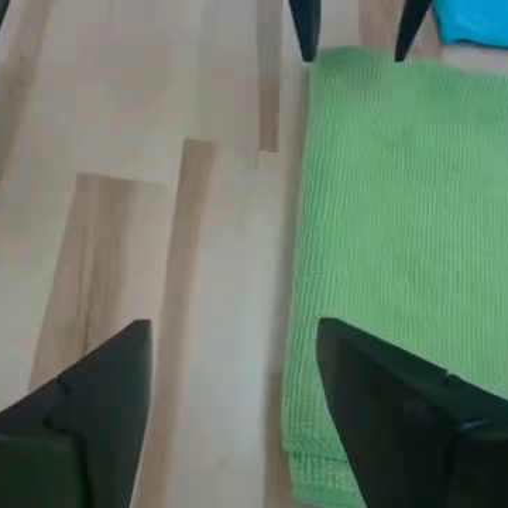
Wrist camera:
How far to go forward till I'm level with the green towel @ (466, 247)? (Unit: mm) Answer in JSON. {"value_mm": 94}
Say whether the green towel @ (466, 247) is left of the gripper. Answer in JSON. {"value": false}
